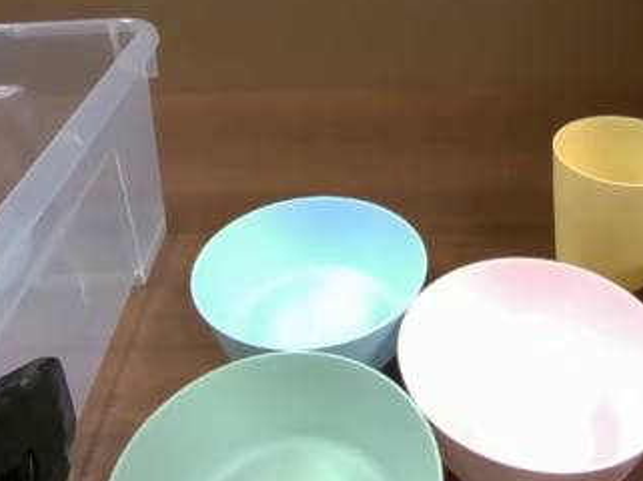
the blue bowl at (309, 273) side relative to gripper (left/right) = Left.
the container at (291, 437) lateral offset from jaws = Left: 5 cm.
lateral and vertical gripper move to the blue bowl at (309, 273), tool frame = Left: 6 cm, down: 16 cm.
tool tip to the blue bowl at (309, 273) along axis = 25 cm.
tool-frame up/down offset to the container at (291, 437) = Down: 16 cm.
